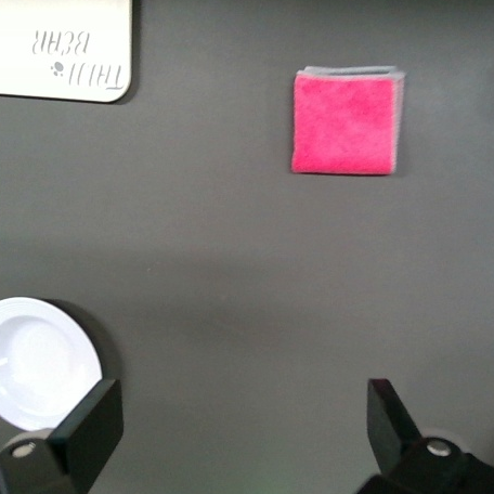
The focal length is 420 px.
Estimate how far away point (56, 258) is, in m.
0.61
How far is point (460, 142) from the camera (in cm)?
48.2
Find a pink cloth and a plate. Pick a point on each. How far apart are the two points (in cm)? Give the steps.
Pink cloth: pixel (346, 114), depth ≈ 48.2 cm
Plate: pixel (34, 363), depth ≈ 64.4 cm
Difference in the image plane ≈ 56.1 cm
Depth difference = 64.4 − 48.2 = 16.2 cm
Straight-line distance = √(difference in the image plane² + depth difference²) = √(56.1² + 16.2²) = 58.4 cm
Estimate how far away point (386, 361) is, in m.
0.55
